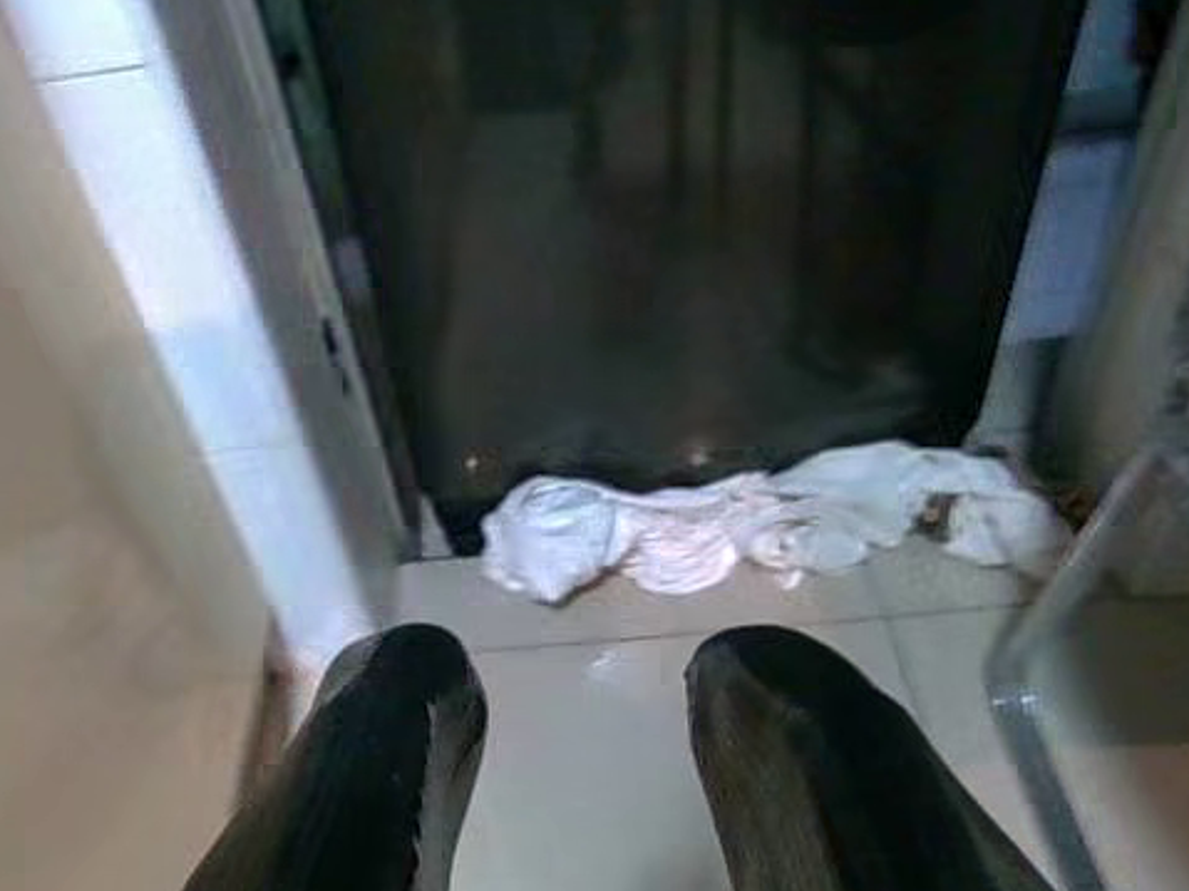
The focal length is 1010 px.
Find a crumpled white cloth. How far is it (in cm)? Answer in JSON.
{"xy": [726, 524], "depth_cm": 101.6}
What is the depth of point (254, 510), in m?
0.798
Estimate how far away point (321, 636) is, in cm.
88.4
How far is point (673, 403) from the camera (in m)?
1.060
